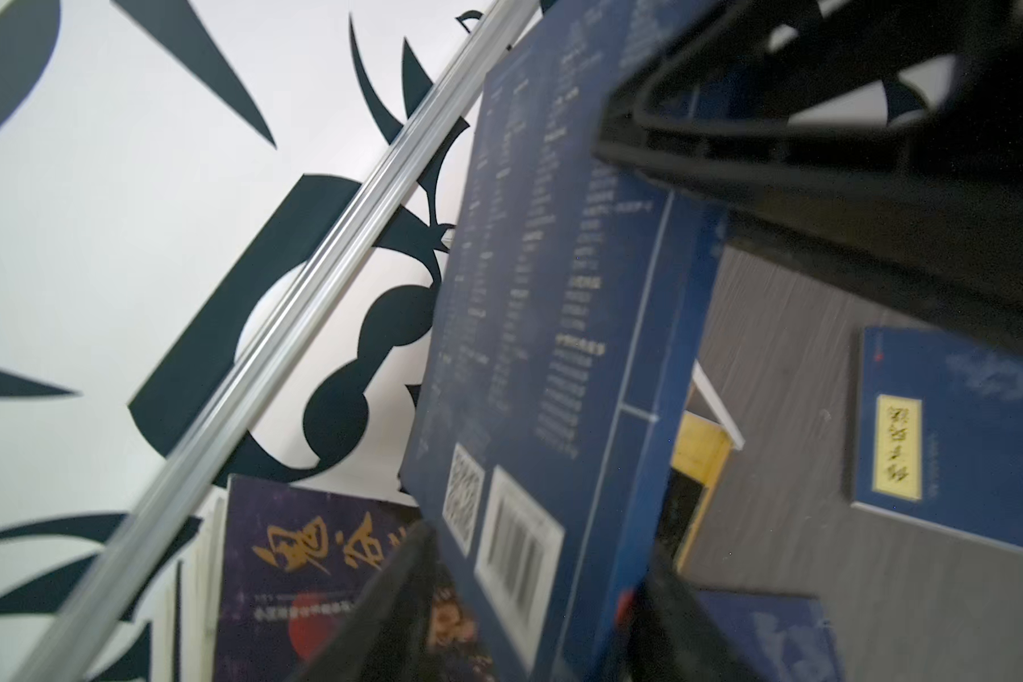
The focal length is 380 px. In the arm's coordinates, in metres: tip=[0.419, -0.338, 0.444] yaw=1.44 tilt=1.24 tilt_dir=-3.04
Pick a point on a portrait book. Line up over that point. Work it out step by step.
Portrait book: at (294, 560)
Going straight down, the gripper lands at: (519, 546)
Gap right in the picture: about -0.186 m
Gap up in the picture: about 0.025 m, ignoring height (the point only appears below the landing spot because of the viewpoint)
Picture right, in the arm's axes = (cos(yaw), sin(yaw)) = (cos(1.44), sin(1.44)) = (0.130, 0.991)
Picture up, in the arm's axes = (-sin(yaw), cos(yaw)) = (-0.991, 0.130)
Move = gap right * picture right + gap up * picture up = -0.186 * (0.130, 0.991) + 0.025 * (-0.991, 0.130) = (-0.049, -0.181) m
Goal = tip + move = (0.419, -0.338) + (-0.049, -0.181) = (0.370, -0.519) m
Length of the move = sqrt((-0.049)^2 + (-0.181)^2) = 0.188 m
Lined up before the move (within 0.02 m)? 0.188 >= 0.02, so no
